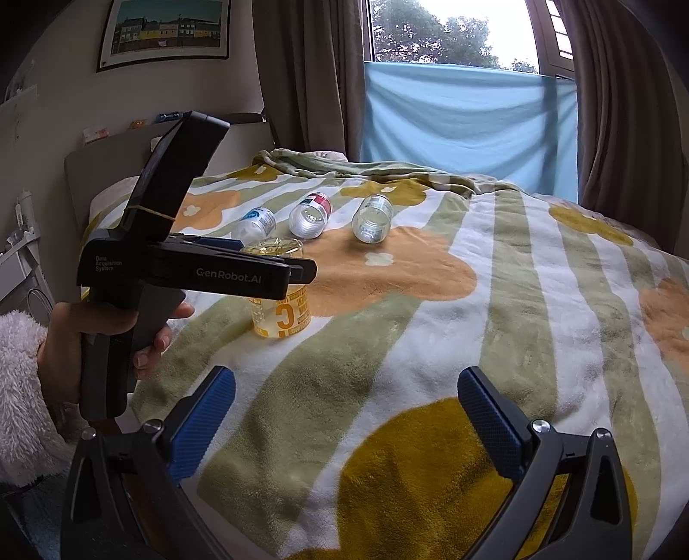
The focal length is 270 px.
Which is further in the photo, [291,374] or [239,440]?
[291,374]

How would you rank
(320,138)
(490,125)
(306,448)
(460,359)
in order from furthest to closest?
(320,138), (490,125), (460,359), (306,448)

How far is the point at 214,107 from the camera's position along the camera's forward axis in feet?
3.328

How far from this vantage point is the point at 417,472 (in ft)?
0.406

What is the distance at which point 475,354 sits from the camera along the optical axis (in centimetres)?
18.9

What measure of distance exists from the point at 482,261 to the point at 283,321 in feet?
0.936

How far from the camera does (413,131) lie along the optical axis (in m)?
1.077

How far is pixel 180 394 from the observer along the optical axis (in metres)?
0.190

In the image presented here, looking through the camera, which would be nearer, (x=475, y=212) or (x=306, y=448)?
(x=306, y=448)

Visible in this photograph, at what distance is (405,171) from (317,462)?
821mm

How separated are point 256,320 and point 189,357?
80mm

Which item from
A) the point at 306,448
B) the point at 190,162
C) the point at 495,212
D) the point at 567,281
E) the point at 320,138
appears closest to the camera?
the point at 190,162

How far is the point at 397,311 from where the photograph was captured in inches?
10.00

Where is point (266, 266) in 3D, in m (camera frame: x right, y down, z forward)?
(-0.040, -0.014, 0.133)

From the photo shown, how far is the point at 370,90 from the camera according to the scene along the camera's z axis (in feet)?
3.435

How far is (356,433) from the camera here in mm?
156

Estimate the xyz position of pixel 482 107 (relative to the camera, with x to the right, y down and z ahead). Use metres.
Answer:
(0.618, -0.838, 0.848)

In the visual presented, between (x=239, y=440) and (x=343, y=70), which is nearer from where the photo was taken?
(x=239, y=440)

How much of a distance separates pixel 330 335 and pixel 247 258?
0.383ft

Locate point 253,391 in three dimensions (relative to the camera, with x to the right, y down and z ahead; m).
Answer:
(-0.069, 0.074, 0.184)

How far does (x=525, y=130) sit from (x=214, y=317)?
4.322 feet

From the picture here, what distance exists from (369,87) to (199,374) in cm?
142.1

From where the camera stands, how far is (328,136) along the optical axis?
42.90 inches
